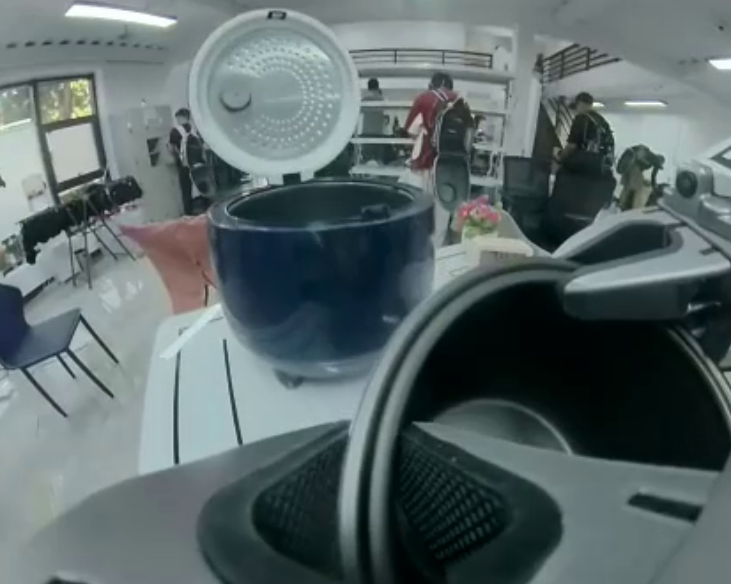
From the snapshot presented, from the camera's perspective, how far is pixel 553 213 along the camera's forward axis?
1.689 metres

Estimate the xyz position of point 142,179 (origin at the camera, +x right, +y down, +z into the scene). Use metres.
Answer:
(-3.157, -1.592, 2.997)

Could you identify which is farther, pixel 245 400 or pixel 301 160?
pixel 301 160

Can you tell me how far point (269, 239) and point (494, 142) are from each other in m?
3.853

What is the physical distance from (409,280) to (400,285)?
1.4cm

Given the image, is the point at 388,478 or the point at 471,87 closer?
the point at 388,478

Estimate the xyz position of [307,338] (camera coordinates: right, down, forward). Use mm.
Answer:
(-62, 50, 279)

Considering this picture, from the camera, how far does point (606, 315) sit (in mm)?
111

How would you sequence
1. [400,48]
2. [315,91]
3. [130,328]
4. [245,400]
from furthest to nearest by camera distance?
[400,48]
[130,328]
[315,91]
[245,400]

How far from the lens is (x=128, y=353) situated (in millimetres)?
1416

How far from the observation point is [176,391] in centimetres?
31.7

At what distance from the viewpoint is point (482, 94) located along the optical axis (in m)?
2.756

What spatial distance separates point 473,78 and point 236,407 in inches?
151.44

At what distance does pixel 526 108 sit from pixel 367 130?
205.6 cm

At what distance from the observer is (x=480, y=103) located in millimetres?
2790

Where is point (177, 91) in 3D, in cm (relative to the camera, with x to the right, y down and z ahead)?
(-294.4, -313.7, 309.8)

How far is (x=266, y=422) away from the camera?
0.953 feet

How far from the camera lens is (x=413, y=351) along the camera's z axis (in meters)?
0.109

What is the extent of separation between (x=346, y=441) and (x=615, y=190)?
2.234m

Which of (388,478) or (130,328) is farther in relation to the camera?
(130,328)

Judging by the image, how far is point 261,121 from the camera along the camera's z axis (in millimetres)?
360

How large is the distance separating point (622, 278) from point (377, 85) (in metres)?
3.862

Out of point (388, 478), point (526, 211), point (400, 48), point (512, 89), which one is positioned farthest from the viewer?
point (400, 48)
